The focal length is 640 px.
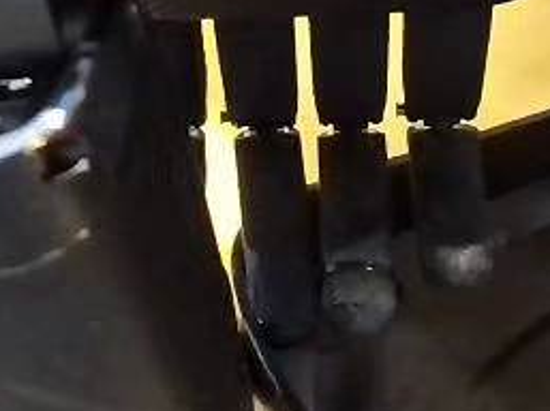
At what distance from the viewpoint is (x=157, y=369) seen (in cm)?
6.3

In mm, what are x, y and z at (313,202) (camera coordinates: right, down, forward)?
(8, -1, 128)

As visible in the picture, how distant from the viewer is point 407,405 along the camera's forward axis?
129mm

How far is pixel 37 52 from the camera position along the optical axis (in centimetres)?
5.4

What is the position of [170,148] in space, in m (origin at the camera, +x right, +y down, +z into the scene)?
(-0.010, -0.006, 0.062)

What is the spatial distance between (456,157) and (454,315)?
0.135ft

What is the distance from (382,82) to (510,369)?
68 millimetres

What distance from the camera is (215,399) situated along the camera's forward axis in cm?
7.2

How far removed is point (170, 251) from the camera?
61mm

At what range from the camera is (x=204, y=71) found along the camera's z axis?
0.354 feet

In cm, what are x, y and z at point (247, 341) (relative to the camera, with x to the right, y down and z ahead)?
(-0.4, 2.1, 10.2)

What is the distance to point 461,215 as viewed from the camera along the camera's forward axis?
0.127m

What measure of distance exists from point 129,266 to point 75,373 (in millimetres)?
12

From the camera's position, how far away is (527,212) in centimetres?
18.9

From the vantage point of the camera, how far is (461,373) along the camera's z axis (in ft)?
0.446

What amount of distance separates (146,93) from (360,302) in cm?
7.8

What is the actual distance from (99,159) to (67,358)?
19mm
